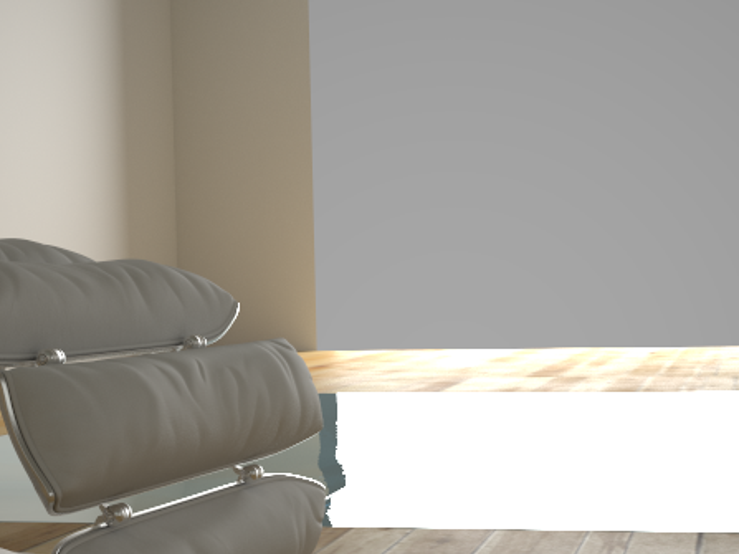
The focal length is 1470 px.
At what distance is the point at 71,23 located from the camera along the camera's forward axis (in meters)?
6.57

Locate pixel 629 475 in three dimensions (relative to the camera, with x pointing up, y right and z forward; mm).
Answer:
(-361, 472, 2631)

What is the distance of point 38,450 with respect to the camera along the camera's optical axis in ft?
4.07

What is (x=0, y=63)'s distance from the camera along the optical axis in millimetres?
5954

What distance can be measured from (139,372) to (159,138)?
6.20 m

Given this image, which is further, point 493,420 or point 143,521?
point 493,420

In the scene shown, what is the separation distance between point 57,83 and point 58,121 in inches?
6.4

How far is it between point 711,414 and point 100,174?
3.82 metres

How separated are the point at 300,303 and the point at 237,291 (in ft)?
1.12

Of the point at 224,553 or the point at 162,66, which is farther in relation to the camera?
the point at 162,66

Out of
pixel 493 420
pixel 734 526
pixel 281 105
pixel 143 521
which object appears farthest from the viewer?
pixel 281 105

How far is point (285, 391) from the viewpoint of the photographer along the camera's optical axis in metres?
1.61

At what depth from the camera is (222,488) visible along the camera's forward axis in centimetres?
159

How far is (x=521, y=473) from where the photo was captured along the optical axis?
269 centimetres

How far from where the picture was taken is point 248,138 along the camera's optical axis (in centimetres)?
754

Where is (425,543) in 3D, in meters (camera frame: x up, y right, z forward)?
(-0.37, 0.08, 2.02)

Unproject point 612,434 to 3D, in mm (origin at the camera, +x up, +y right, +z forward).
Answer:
(-359, 555, 3312)

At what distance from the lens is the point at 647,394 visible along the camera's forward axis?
14.3 feet

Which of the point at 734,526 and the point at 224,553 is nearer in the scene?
the point at 224,553

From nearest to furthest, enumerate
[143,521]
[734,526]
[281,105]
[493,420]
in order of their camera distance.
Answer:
[143,521], [734,526], [493,420], [281,105]

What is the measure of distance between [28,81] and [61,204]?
1.83 ft

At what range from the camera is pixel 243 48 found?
24.7 ft

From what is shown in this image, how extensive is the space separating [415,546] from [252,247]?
18.4 feet
